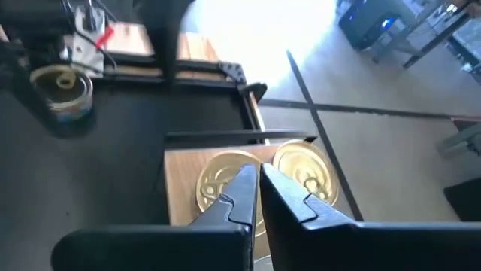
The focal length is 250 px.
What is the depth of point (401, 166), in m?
2.03
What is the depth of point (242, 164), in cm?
25.6
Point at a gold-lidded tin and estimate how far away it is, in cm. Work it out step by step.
Pixel: (299, 160)
Endpoints: (280, 146), (338, 188)
Size in the image = √((338 - 280)² + (188 - 146)²) = 72 px
True size ≈ 8.4 cm
Depth = focal length · true size / size in the image = 250 · 8.4 / 72 = 29.2 cm
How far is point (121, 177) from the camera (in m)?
0.39
